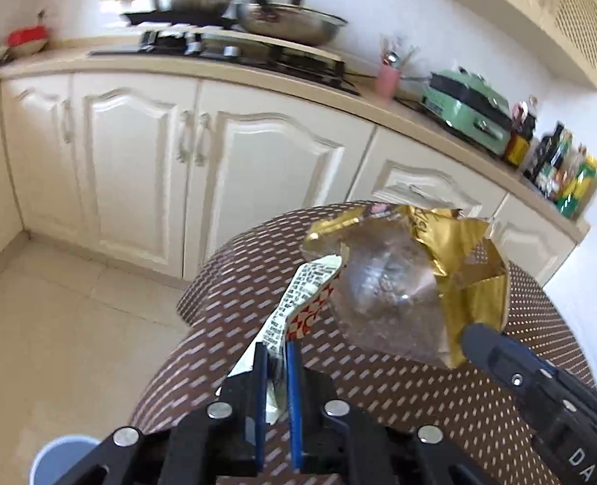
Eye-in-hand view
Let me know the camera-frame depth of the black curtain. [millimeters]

no black curtain visible

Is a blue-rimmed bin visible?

yes

